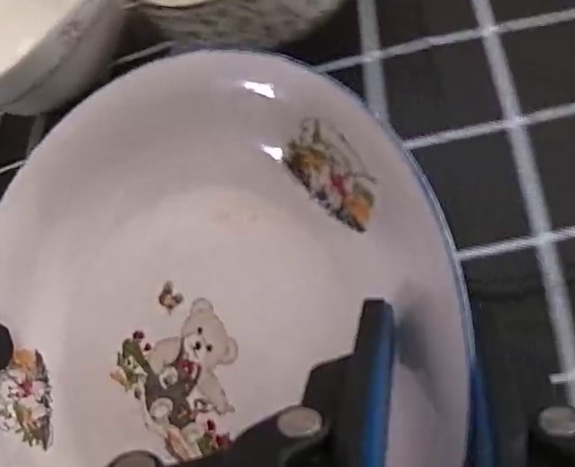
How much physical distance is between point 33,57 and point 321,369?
0.705ft

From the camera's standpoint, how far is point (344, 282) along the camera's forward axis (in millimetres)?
142

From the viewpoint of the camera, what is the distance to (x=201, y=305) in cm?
16.4

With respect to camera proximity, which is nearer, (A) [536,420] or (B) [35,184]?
(A) [536,420]

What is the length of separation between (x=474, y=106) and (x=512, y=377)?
13.5 centimetres

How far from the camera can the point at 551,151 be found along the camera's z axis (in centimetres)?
17.7

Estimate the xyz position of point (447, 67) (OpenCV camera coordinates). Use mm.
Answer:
(63, -67, 206)

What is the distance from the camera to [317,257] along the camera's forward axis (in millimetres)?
148

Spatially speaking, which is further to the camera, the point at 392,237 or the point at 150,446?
the point at 150,446

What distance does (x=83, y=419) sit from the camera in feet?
0.566

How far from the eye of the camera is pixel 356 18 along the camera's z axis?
235 mm

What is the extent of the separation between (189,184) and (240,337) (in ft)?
0.169

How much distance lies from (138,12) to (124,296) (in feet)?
0.658

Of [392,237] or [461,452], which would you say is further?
[392,237]

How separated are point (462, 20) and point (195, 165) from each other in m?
0.130

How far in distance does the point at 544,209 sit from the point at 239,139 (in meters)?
0.103

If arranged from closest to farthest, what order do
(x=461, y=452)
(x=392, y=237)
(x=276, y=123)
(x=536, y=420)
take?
(x=536, y=420), (x=461, y=452), (x=392, y=237), (x=276, y=123)

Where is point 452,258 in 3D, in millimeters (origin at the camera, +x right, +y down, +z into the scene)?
(32, 5, 104)

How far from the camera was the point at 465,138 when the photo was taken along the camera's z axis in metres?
0.192

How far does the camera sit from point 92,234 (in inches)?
7.33

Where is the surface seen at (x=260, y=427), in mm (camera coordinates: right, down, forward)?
(-5, 30, 81)

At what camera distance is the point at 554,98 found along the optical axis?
183 millimetres

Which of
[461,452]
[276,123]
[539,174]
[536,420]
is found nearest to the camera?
[536,420]
